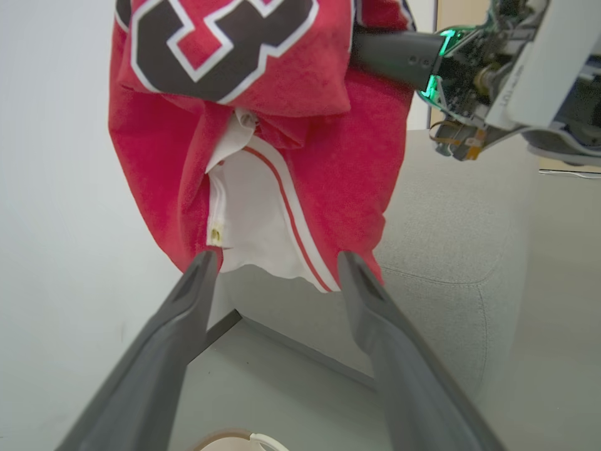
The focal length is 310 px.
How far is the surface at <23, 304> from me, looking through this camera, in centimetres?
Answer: ~45.7 cm
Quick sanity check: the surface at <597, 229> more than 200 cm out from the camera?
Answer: Nope
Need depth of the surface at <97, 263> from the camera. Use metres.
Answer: ~0.536 m
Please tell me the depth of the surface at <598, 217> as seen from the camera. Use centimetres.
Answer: ~120.2 cm
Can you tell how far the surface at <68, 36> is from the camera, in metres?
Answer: ~0.427 m
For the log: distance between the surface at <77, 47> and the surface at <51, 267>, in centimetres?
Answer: ~34.9 cm
